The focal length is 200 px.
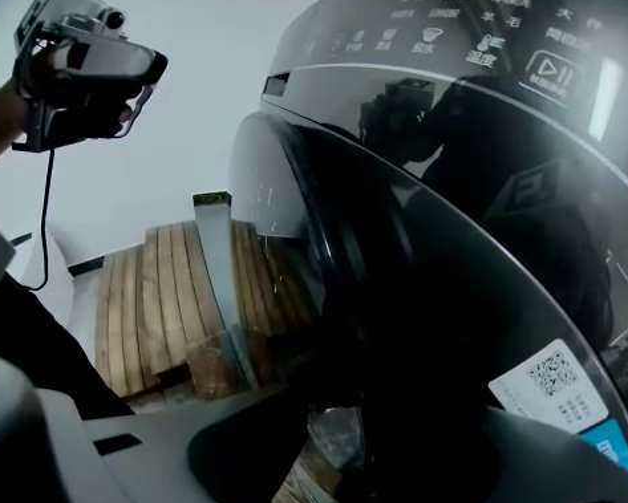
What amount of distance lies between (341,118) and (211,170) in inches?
54.48

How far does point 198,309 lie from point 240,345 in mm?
312

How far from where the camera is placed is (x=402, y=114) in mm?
77

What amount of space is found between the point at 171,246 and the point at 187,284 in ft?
1.109

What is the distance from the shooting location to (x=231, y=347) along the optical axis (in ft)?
2.180

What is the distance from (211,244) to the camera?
1156mm

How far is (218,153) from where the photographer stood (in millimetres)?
1203

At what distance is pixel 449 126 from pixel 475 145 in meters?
0.013

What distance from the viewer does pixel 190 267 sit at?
101.0 cm

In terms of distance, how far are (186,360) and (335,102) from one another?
880 millimetres

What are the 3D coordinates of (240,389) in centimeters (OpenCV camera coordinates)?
(-25.4, 43.8, 55.4)

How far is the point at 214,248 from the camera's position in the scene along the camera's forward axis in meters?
1.136

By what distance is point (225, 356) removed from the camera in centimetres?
63.3

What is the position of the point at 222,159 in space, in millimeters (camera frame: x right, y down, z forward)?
(-590, -594, 1240)

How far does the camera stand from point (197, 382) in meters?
0.543

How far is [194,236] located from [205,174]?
402mm

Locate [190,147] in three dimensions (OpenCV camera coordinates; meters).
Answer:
(-0.740, -0.631, 1.100)

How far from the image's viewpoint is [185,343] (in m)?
0.697
